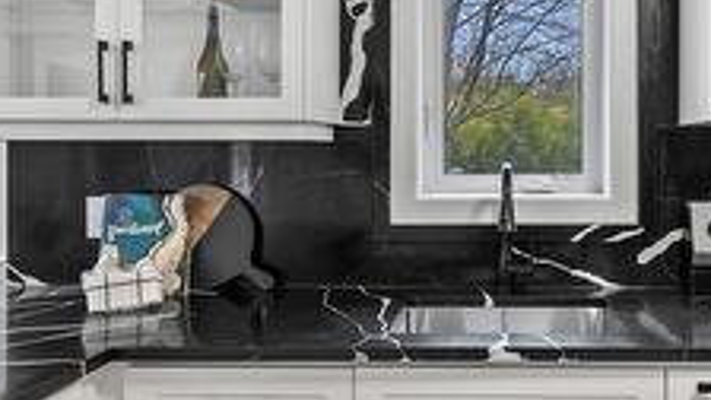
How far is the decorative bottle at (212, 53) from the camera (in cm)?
223.2
